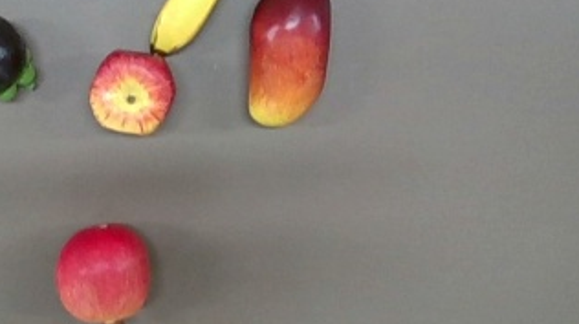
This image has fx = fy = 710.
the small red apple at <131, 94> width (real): 2.5 in
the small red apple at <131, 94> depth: 21.2 in
